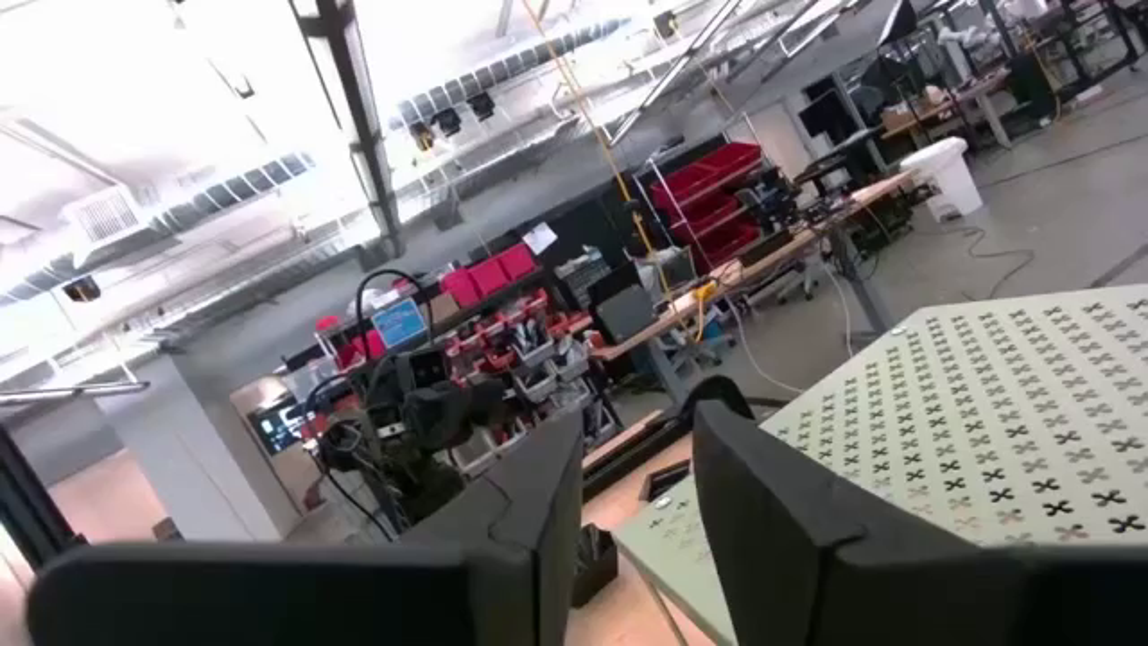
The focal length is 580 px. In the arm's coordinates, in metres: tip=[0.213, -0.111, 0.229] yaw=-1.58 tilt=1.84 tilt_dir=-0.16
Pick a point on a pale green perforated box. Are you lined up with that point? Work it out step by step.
Pale green perforated box: at (1005, 447)
Going straight down, the gripper lands: below the picture
Error right in the picture ≈ 0.104 m
Error up in the picture ≈ 0.083 m
Picture right, in the arm's axes = (cos(yaw), sin(yaw)) = (cos(-1.58), sin(-1.58)) = (-0.009, -1.000)
Picture up, in the arm's axes = (-sin(yaw), cos(yaw)) = (1.000, -0.009)
Move = error right × picture right + error up × picture up = 0.104 × (-0.009, -1.000) + 0.083 × (1.000, -0.009) = (0.082, -0.105) m
Goal = tip + move = (0.213, -0.111) + (0.082, -0.105) = (0.295, -0.216) m
Length of the move = √(0.082² + (-0.105)²) = 0.133 m
Lined up (within 0.02 m)? 0.133 ≥ 0.02, so no
